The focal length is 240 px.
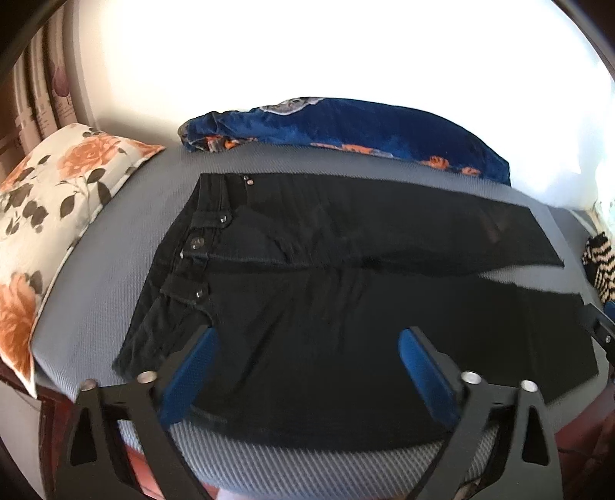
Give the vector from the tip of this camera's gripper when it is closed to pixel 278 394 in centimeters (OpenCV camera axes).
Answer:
(-2.9, 9.9, 7.0)

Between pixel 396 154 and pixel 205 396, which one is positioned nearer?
pixel 205 396

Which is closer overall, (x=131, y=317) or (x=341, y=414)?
(x=341, y=414)

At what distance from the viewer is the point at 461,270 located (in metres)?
0.316

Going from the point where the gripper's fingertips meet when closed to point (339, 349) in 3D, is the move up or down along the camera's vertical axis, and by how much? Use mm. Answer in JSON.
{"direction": "down", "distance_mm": 65}

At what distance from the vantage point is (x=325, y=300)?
0.905 feet

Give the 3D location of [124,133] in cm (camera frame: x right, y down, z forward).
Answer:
(-68.6, -45.6, 58.7)

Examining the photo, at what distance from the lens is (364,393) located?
0.686 ft

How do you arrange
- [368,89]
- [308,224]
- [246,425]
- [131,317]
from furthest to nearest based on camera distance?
[368,89], [308,224], [131,317], [246,425]

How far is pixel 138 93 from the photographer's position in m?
0.478

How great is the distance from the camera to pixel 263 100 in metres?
0.509

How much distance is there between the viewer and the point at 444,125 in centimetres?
43.4

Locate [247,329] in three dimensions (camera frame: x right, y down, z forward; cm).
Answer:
(-6.4, 7.5, 23.2)

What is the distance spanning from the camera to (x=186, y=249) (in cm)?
29.0

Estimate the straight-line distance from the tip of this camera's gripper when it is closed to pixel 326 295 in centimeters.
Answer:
15.3

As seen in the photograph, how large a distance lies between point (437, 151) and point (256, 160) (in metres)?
0.422

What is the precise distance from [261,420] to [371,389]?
114 mm

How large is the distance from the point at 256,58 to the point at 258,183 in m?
0.364

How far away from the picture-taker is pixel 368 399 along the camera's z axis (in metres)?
0.205

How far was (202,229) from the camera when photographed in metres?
0.312

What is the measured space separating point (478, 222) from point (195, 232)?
0.518 meters

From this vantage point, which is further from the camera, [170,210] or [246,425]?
[170,210]

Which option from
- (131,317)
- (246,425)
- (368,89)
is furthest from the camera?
(368,89)

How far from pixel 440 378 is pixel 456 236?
1.209ft

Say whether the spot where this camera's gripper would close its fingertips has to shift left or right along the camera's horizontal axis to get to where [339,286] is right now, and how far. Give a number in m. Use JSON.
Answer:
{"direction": "right", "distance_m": 0.038}

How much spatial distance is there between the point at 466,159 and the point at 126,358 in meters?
0.744

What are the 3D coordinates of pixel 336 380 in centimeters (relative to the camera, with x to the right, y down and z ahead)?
(2.8, 12.6, 21.7)
